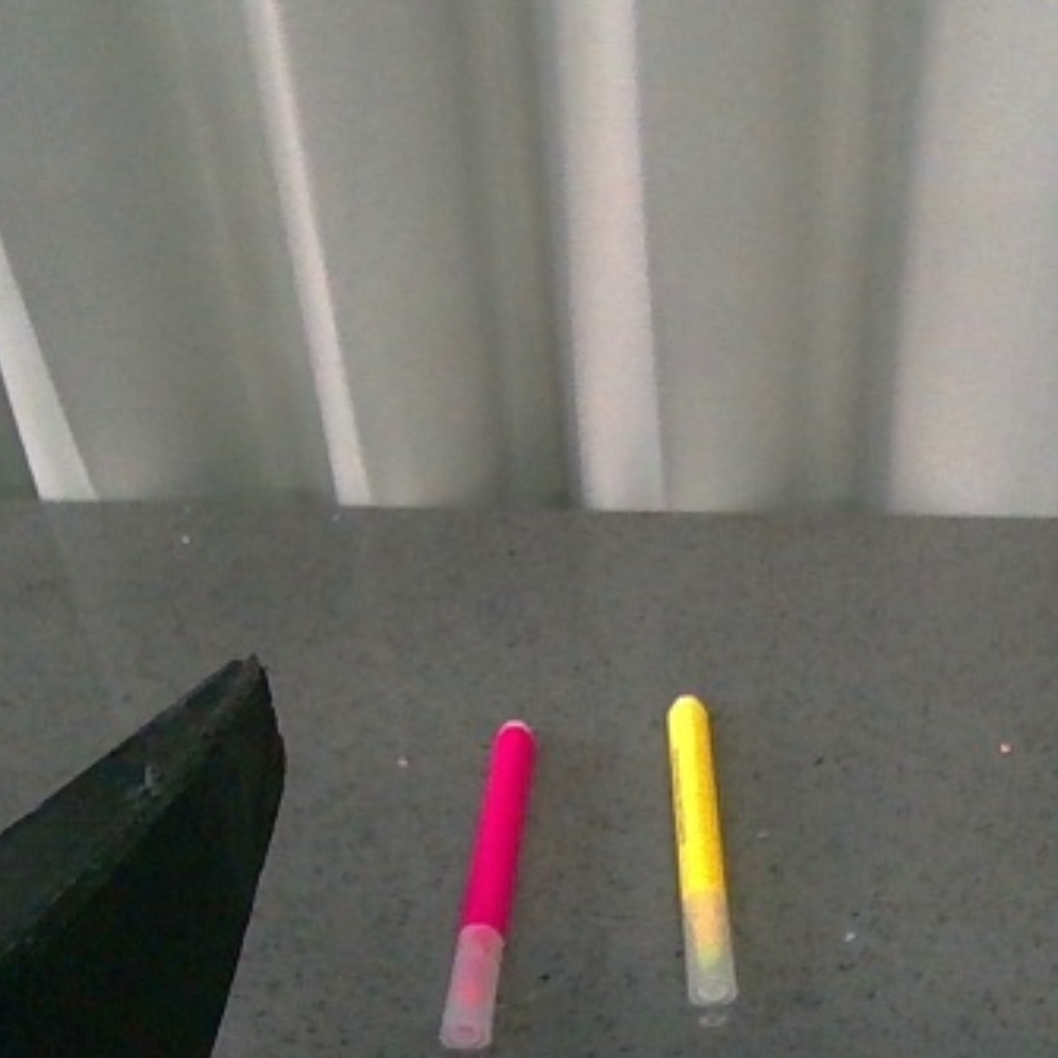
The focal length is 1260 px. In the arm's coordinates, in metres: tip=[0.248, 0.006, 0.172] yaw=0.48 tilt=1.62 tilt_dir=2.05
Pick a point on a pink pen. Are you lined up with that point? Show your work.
Pink pen: at (491, 882)
Going straight down, the gripper lands: below the image
Error right in the image ≈ -0.078 m
Error up in the image ≈ 0.231 m
Image right, in the arm's axes = (cos(yaw), sin(yaw)) = (cos(0.48), sin(0.48)) = (0.887, 0.462)
Image up, in the arm's axes = (-sin(yaw), cos(yaw)) = (-0.462, 0.887)
Move = error right × image right + error up × image up = -0.078 × (0.887, 0.462) + 0.231 × (-0.462, 0.887) = (-0.176, 0.169) m
Target = tip + move = (0.248, 0.006) + (-0.176, 0.169) = (0.072, 0.175) m
Distance to move = √((-0.176)² + 0.169²) = 0.244 m
Lined up (within 0.02 m)? 0.244 ≥ 0.02, so no
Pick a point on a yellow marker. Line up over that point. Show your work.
Yellow marker: at (693, 787)
Going straight down, the gripper lands: below the image
Error right in the image ≈ -0.008 m
Error up in the image ≈ 0.276 m
Image right, in the arm's axes = (cos(yaw), sin(yaw)) = (cos(0.48), sin(0.48)) = (0.887, 0.462)
Image up, in the arm's axes = (-sin(yaw), cos(yaw)) = (-0.462, 0.887)
Move = error right × image right + error up × image up = -0.008 × (0.887, 0.462) + 0.276 × (-0.462, 0.887) = (-0.135, 0.241) m
Target = tip + move = (0.248, 0.006) + (-0.135, 0.241) = (0.113, 0.247) m
Distance to move = √((-0.135)² + 0.241²) = 0.276 m
Lined up to begin with (within 0.02 m)? 0.276 ≥ 0.02, so no
